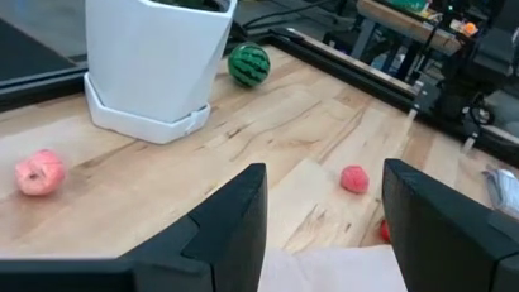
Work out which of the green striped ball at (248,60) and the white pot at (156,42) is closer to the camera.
The white pot is closest.
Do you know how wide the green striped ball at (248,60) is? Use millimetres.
Around 59mm across.
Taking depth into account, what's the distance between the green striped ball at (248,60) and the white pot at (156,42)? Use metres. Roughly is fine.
My estimate is 0.23m.
